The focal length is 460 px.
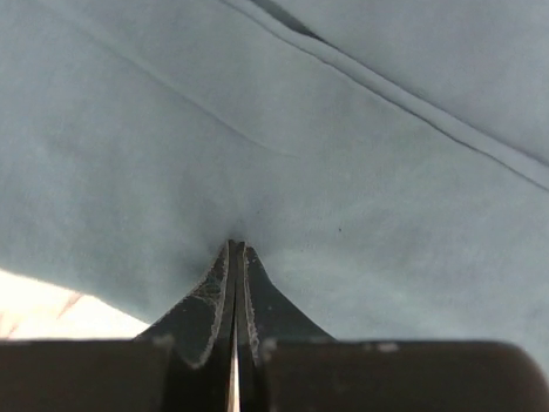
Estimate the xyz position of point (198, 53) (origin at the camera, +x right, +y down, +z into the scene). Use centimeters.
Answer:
(-2.1, -4.3, 12.7)

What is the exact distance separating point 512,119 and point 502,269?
2.05 inches

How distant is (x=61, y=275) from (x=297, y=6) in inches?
4.37

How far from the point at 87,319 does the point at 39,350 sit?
0.439 feet

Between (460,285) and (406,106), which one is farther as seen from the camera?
(460,285)

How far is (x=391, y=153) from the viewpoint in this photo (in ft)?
0.47

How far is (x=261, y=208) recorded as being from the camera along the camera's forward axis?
146mm

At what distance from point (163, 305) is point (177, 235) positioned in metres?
0.03

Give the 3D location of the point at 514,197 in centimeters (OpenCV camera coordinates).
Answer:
(7.8, -0.3, 15.5)

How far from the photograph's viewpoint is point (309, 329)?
0.275 feet

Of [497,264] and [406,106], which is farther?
[497,264]

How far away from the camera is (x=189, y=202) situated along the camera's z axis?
0.14m

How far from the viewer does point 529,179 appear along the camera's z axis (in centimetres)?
15.3

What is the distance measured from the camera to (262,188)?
14.4 cm

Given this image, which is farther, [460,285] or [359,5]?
[460,285]

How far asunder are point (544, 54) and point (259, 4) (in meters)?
0.09

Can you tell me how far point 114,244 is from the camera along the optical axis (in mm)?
144

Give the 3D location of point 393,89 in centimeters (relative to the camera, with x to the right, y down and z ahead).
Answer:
(3.5, -3.5, 13.8)

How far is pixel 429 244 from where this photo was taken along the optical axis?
0.511ft

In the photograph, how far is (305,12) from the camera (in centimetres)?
12.7

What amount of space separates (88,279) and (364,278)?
0.303 feet
